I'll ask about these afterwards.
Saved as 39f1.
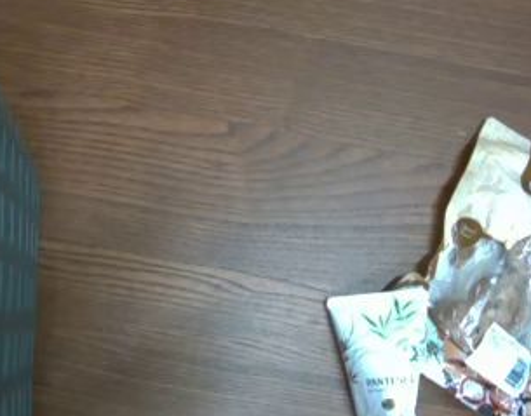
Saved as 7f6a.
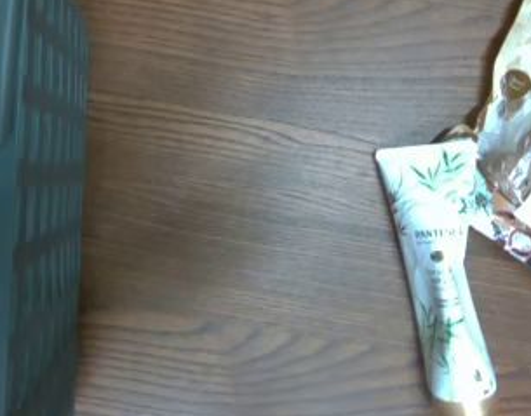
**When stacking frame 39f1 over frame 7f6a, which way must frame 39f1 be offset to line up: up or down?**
up

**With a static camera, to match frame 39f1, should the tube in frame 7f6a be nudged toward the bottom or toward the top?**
toward the bottom

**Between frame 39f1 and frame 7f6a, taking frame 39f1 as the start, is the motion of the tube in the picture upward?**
yes

